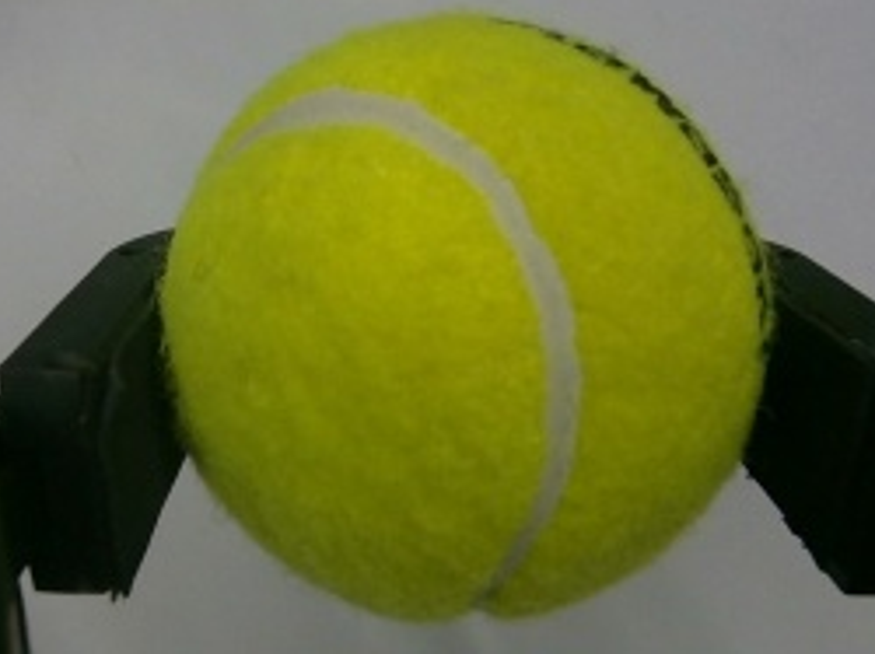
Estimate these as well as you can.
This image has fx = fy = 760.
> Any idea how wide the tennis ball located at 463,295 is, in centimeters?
6cm
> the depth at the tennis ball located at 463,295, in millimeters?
62mm
